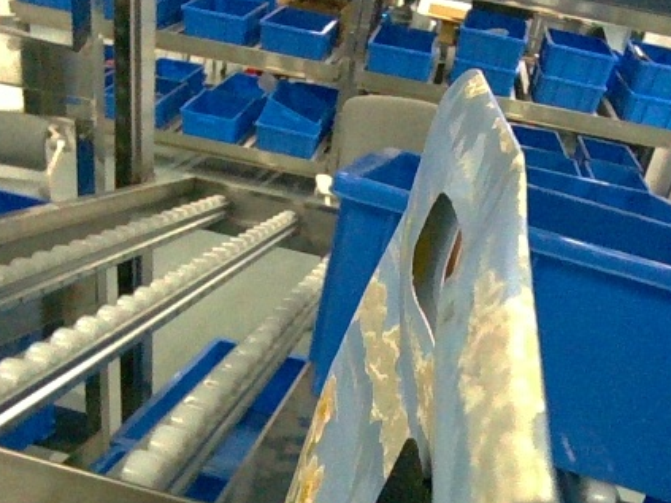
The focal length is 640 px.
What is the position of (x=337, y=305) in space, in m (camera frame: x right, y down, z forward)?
(0.002, 0.042, 0.486)

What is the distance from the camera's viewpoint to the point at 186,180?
1262mm

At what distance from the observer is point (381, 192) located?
0.448 meters

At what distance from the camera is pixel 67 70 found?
109.4cm

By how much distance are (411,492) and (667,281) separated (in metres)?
0.406

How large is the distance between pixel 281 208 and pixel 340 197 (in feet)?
2.725

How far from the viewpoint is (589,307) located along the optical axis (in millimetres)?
442

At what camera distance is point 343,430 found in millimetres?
139

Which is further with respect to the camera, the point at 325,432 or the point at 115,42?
the point at 115,42

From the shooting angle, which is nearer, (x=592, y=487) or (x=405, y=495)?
(x=405, y=495)

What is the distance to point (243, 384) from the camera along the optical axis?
57.1 centimetres

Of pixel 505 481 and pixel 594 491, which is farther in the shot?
pixel 594 491

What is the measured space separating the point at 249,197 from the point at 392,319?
46.92 inches

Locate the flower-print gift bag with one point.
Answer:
(465, 314)

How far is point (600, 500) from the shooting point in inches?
18.02

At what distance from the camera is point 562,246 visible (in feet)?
1.404

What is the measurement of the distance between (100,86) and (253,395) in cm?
71.1

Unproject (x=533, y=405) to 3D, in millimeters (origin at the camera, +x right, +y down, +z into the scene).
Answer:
(21, 17, 67)
